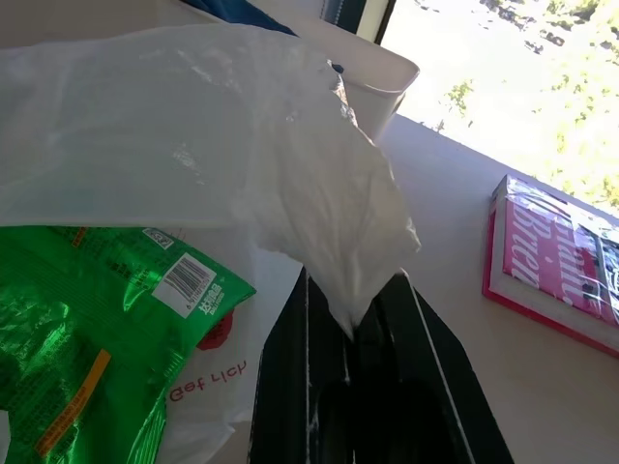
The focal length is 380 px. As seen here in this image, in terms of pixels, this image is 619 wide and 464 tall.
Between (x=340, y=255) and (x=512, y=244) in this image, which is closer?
(x=340, y=255)

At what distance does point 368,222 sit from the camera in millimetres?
74

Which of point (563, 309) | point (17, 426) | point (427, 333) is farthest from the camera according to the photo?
point (563, 309)

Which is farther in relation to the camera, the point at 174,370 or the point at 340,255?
the point at 174,370

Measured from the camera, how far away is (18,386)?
0.456 ft

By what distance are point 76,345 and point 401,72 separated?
1.206 feet

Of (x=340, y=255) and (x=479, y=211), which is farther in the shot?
(x=479, y=211)

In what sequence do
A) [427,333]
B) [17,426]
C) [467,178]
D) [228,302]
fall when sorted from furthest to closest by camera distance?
[467,178], [228,302], [17,426], [427,333]

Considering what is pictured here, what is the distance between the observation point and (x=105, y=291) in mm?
166

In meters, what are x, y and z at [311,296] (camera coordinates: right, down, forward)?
(0.001, 0.011, 0.067)

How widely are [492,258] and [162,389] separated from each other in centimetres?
28.4

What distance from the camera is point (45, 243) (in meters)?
0.170

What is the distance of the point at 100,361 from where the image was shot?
0.153m

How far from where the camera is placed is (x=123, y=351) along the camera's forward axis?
6.13 inches

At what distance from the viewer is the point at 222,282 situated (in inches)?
7.66

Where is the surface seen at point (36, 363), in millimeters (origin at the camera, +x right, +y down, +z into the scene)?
(-103, 51, 144)

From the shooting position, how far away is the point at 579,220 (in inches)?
14.79

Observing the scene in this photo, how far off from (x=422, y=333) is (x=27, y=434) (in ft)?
0.485

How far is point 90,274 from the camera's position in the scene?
0.553 ft

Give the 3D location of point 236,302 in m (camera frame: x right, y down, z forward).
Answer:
(-0.035, 0.036, 0.193)

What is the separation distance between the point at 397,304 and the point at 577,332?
31.3cm

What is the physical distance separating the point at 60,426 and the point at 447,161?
17.38 inches
